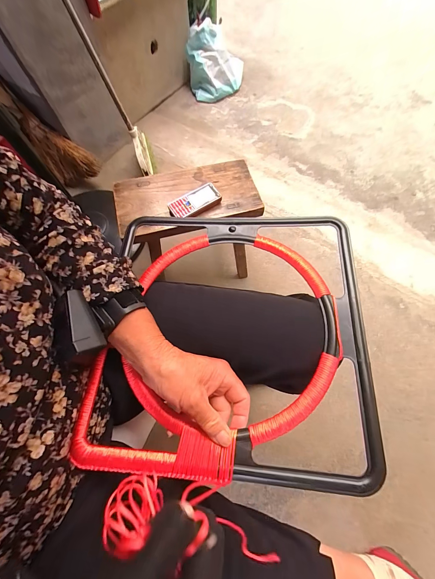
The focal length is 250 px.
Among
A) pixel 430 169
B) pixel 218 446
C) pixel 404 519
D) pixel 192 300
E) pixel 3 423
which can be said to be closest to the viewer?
pixel 3 423

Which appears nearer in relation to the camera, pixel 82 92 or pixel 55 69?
pixel 55 69

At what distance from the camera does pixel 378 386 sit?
0.76 m

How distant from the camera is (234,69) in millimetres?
1364

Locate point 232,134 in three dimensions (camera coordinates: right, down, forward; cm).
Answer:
(8.1, -79.3, 129.6)

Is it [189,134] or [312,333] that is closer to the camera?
[312,333]

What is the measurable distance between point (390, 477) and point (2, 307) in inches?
36.82

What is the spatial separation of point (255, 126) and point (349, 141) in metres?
0.47

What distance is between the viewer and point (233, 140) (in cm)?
129.3

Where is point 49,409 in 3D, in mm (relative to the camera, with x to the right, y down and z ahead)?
(-158, 113, 243)

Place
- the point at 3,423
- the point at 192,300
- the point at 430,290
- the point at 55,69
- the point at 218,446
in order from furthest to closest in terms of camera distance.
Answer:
the point at 430,290 → the point at 55,69 → the point at 192,300 → the point at 218,446 → the point at 3,423

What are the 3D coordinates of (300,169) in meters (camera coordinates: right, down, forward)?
(0.382, -0.551, 1.159)

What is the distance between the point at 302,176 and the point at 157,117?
31.83 inches

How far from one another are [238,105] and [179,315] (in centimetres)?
152.9

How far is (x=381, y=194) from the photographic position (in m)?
1.08

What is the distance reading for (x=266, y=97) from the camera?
1.36 meters

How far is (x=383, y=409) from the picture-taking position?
29.18 inches

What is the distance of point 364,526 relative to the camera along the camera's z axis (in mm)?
635

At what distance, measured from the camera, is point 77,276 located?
11.08 inches

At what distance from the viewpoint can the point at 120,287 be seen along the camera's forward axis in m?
0.29

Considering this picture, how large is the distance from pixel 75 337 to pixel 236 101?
1634 mm

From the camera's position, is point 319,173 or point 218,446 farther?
point 319,173

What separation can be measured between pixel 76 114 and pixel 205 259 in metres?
0.66
